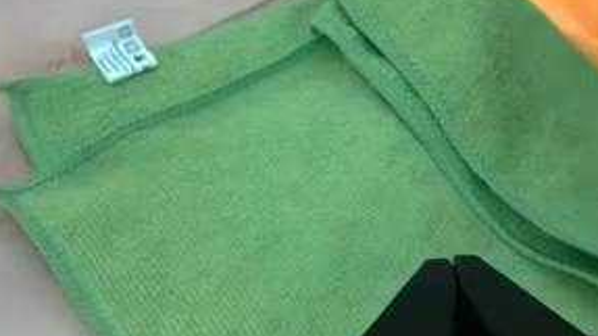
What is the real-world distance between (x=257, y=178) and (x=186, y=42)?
7.7 cm

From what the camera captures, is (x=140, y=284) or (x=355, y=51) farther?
(x=355, y=51)

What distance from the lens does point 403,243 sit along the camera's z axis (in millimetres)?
233

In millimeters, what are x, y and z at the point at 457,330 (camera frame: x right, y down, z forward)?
(19, 20, 79)

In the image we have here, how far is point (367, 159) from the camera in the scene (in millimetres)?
248

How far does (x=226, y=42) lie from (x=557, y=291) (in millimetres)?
164

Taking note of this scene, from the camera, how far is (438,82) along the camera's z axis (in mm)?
262

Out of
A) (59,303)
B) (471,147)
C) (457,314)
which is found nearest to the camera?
(457,314)

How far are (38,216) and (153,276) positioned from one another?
0.140 ft

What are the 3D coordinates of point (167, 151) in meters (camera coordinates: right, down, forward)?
(-0.046, -0.006, 0.252)

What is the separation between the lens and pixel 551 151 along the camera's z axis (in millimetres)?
248

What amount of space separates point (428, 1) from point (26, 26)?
164mm

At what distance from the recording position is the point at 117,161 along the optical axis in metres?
0.248

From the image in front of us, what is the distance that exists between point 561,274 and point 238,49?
15.5 centimetres

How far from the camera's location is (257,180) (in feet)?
0.804

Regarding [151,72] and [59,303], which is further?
[151,72]

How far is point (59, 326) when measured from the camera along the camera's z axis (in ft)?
0.713

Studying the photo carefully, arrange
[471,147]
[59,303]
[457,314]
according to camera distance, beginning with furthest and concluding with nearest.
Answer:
[471,147] > [59,303] > [457,314]

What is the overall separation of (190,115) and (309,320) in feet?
0.302

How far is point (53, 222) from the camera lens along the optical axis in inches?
9.10

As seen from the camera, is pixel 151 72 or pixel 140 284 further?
pixel 151 72

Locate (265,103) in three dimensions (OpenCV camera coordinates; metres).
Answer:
(-0.012, -0.025, 0.264)

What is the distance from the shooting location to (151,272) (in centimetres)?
22.6
